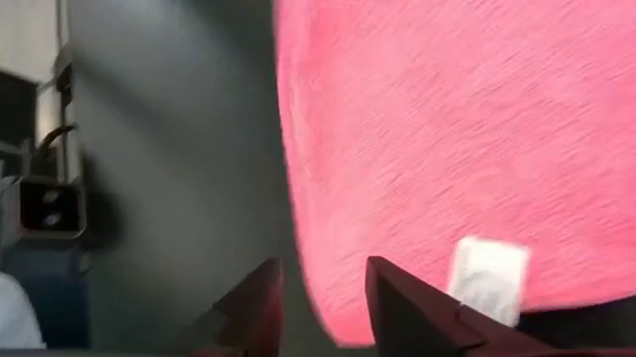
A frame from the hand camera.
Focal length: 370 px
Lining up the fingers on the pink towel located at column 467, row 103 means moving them 5.8 cm to the right and 4.3 cm up.
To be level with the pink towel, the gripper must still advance 4.9 cm.
